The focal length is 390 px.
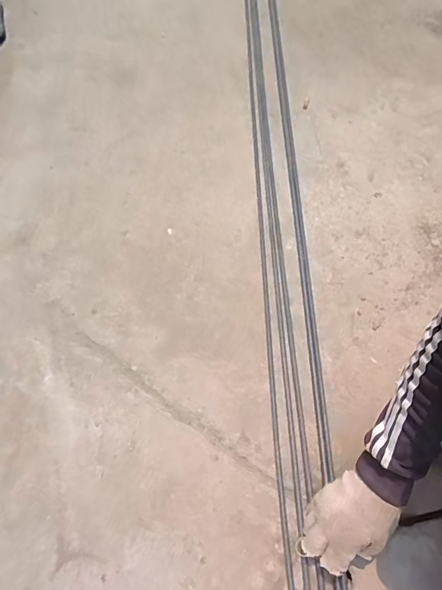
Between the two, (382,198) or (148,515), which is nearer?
(148,515)

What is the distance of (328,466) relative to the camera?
0.505 metres

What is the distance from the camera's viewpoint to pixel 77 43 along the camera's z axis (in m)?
1.237

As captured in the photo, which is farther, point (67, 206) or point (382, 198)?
point (67, 206)

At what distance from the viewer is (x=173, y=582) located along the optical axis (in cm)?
46.0

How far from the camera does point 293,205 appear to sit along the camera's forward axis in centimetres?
81.1

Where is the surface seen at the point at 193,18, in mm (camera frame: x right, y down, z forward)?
(-50, -691, 1227)

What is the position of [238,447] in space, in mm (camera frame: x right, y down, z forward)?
(28, 232, 555)

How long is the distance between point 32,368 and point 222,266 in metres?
0.366

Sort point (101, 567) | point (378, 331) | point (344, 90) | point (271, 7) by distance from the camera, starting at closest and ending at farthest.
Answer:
point (101, 567) → point (378, 331) → point (344, 90) → point (271, 7)

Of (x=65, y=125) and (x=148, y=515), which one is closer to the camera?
(x=148, y=515)

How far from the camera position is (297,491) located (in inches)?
19.88

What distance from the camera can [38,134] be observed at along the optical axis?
1063 mm

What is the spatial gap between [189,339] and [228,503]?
10.95 inches

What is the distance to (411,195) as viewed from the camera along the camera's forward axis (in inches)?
30.78

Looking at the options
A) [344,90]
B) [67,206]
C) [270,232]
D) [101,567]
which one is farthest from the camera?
[344,90]

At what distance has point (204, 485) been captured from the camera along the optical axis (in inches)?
20.81

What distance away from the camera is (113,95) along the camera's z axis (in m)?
1.095

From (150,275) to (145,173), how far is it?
268 mm

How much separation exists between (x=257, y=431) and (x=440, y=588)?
0.317m

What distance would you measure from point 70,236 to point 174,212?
0.207 meters

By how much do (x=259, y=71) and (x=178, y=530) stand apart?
104.1 centimetres

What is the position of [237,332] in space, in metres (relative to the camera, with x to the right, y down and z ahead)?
(0.034, 0.072, 0.667)
